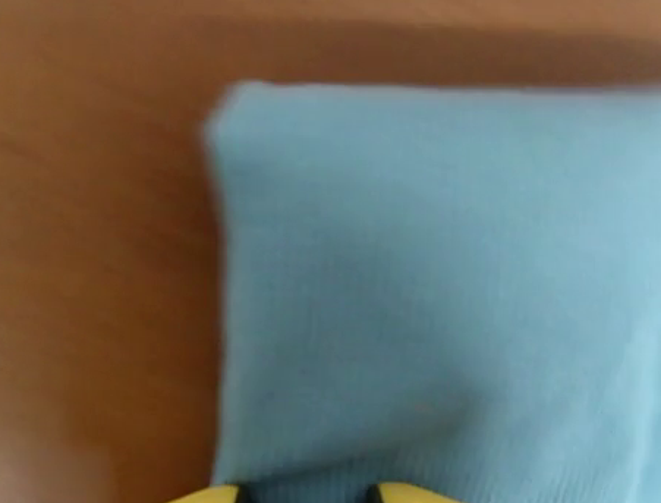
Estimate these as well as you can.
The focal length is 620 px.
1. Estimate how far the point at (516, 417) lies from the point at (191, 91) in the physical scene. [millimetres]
~72 mm.
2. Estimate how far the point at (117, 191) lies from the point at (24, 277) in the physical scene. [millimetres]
~20 mm.
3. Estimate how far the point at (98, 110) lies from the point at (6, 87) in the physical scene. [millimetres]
~16 mm.
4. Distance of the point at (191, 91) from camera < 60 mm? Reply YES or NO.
NO.
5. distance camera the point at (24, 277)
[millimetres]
~87 mm.
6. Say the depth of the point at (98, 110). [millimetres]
~86 mm.
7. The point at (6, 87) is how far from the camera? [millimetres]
~82 mm.
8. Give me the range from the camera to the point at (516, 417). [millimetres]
~95 mm.
